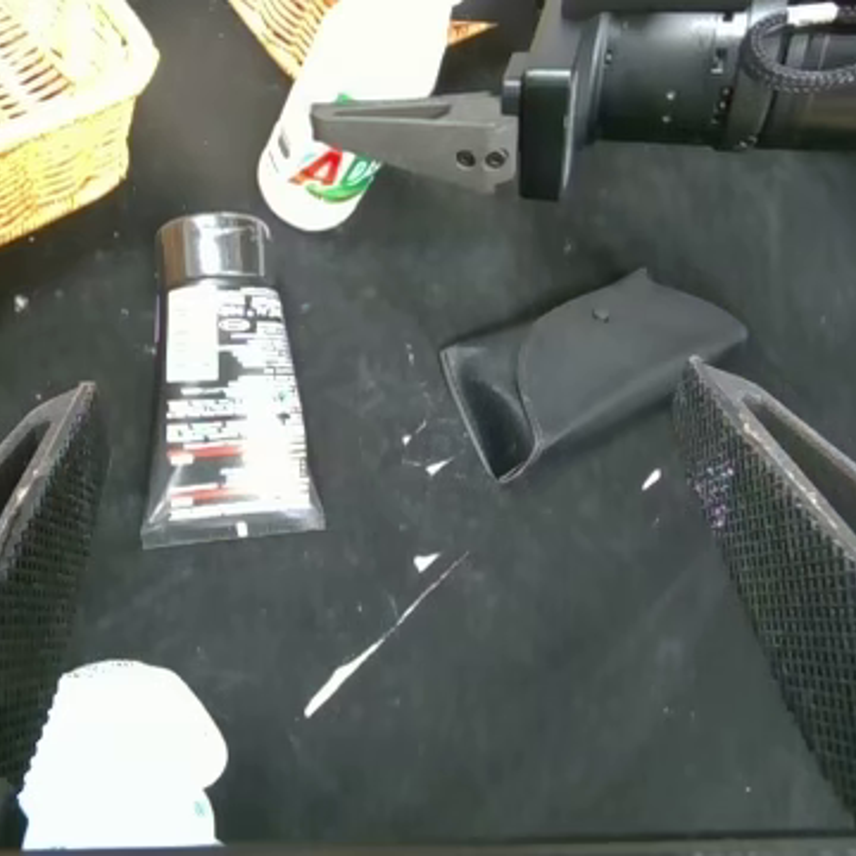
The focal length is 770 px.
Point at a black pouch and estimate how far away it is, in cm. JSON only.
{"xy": [562, 376], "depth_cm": 37.2}
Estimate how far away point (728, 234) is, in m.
0.499
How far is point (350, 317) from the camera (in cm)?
36.8
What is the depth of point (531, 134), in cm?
25.5
